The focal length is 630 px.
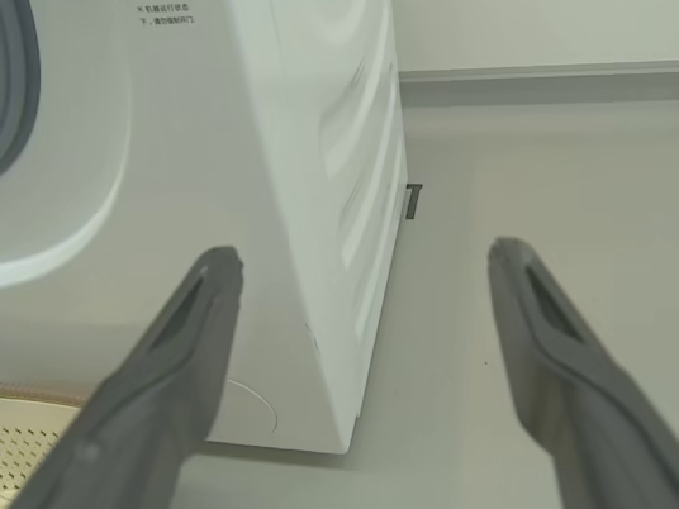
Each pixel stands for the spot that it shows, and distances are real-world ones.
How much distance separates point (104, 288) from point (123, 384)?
41.6cm

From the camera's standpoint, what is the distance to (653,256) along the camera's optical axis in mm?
729

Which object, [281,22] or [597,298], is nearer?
[281,22]

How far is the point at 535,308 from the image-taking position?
0.309 ft

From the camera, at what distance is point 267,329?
46.7 cm

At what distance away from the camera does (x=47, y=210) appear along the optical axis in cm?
45.5

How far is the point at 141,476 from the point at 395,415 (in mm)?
571

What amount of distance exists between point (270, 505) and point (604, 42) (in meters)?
0.79

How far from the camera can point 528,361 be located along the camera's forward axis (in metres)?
0.09

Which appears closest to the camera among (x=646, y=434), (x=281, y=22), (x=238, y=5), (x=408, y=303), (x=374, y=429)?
(x=646, y=434)

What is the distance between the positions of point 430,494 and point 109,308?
309 millimetres

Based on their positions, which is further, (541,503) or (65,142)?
(541,503)

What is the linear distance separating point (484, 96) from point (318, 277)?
719 millimetres

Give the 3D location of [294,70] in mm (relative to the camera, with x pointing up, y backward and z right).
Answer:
(115, -385, -28)

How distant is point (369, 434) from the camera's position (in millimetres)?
615

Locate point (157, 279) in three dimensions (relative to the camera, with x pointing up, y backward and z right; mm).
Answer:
(-17, -453, -127)

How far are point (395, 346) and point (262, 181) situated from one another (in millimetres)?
362

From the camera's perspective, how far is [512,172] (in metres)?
0.89

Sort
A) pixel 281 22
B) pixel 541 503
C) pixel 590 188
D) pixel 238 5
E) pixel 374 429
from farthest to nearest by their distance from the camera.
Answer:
pixel 590 188 → pixel 374 429 → pixel 541 503 → pixel 281 22 → pixel 238 5

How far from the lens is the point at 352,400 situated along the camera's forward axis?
1.886 ft

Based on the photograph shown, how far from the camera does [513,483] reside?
0.56m

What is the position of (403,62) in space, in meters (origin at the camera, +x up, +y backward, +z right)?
(0.308, -0.983, 0.103)

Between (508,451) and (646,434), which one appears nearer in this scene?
(646,434)
